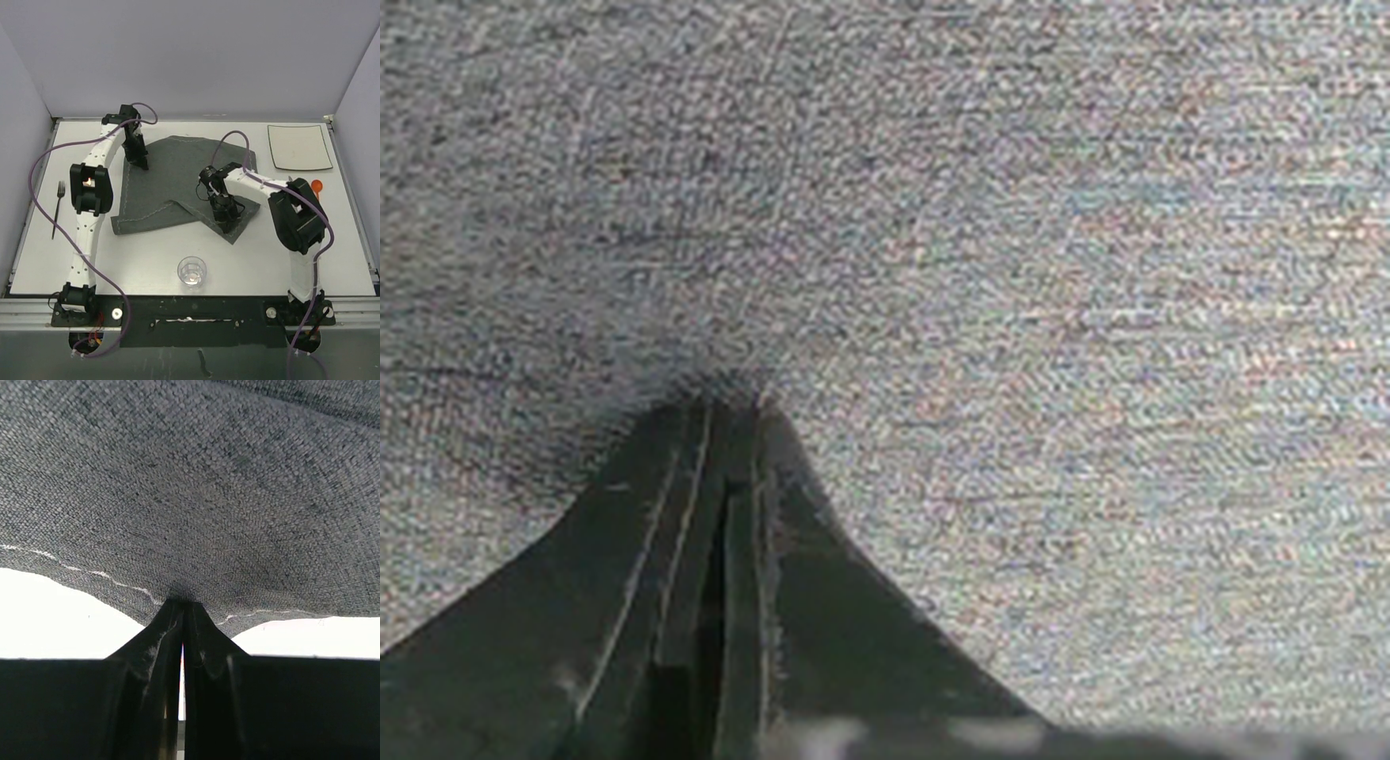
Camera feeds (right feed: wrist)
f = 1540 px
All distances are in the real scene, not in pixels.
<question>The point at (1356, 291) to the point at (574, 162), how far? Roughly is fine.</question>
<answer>Straight-line distance, the point at (1356, 291) to the point at (574, 162): 3in.</answer>
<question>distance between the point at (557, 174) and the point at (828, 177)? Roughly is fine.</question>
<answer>The Euclidean distance from the point at (557, 174) to the point at (828, 177) measures 1in.</answer>
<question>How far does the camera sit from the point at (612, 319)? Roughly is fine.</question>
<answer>The camera sees the point at (612, 319) at a depth of 5in.</answer>
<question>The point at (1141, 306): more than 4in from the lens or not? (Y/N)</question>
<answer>Y</answer>
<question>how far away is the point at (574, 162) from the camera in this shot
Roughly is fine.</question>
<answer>Seen from the camera, the point at (574, 162) lies at a depth of 5in.</answer>
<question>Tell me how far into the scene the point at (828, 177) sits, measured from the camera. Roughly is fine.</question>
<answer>The distance between the lens and the point at (828, 177) is 5in.</answer>
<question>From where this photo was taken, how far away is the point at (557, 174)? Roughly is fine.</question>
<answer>The depth of the point at (557, 174) is 5in.</answer>
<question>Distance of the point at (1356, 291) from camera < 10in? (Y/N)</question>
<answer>Y</answer>
